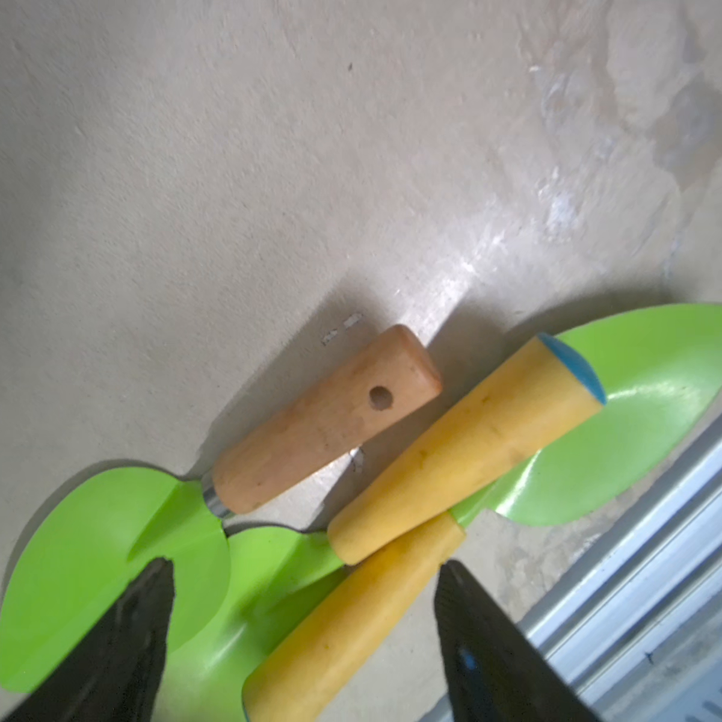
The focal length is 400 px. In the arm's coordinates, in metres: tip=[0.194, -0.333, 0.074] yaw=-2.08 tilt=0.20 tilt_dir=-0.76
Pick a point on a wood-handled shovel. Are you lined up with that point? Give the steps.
Wood-handled shovel: at (326, 426)
Going straight down, the gripper lands at: (307, 479)
Offset right in the picture ≈ 0.006 m
Offset up in the picture ≈ 0.020 m
Picture right, in the arm's axes = (cos(yaw), sin(yaw)) = (cos(-2.08), sin(-2.08)) = (-0.487, -0.873)
Picture up, in the arm's axes = (-sin(yaw), cos(yaw)) = (0.873, -0.487)
Move = offset right · picture right + offset up · picture up = 0.006 · (-0.487, -0.873) + 0.020 · (0.873, -0.487) = (0.015, -0.015) m
Target = tip + move = (0.194, -0.333) + (0.015, -0.015) = (0.209, -0.348) m
Length of the move = √(0.015² + (-0.015)²) = 0.021 m
Lined up (within 0.02 m)? 0.021 ≥ 0.02, so no
